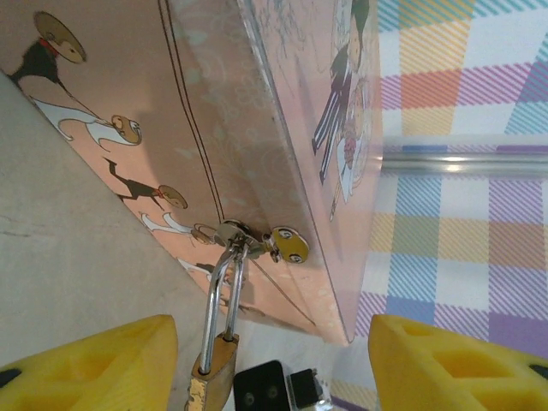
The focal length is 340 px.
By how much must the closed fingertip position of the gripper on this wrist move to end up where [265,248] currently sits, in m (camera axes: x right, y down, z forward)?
(-0.002, -0.019, 0.035)

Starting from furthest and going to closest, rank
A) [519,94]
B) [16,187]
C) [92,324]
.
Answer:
[519,94] > [92,324] > [16,187]

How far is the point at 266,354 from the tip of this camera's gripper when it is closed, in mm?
238

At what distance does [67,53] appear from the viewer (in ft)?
0.273

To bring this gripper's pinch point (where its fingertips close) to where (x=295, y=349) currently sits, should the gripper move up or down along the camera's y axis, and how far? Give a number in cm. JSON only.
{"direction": "down", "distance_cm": 13.1}

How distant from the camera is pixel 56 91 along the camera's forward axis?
0.097m

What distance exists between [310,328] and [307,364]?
0.287 m

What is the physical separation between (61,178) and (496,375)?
137 millimetres

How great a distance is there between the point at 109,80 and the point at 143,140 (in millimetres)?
20

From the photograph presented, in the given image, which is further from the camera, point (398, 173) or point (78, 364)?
point (398, 173)

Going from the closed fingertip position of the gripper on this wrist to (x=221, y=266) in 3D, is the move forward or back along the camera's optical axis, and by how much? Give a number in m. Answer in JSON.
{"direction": "forward", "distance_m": 0.024}

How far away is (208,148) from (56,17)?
4.5cm

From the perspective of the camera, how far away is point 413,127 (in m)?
0.654

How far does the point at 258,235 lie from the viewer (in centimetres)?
12.3

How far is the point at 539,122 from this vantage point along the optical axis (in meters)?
0.570

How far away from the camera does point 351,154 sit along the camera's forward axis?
0.548 ft

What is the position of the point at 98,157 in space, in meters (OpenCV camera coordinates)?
(-0.061, -0.018, 0.119)

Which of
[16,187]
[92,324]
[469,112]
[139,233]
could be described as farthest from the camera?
[469,112]

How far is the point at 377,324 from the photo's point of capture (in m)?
0.087

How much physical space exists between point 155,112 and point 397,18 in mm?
467

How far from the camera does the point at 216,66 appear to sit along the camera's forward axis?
72 millimetres

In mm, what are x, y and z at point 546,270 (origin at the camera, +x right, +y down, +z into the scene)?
(499, 114, 598)

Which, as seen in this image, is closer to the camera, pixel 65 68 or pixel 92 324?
pixel 65 68

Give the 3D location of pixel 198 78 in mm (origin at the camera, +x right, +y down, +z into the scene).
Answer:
(-16, -29, 75)

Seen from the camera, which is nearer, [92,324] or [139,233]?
[92,324]

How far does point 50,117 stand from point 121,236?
56mm

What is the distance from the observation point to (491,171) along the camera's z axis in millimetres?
683
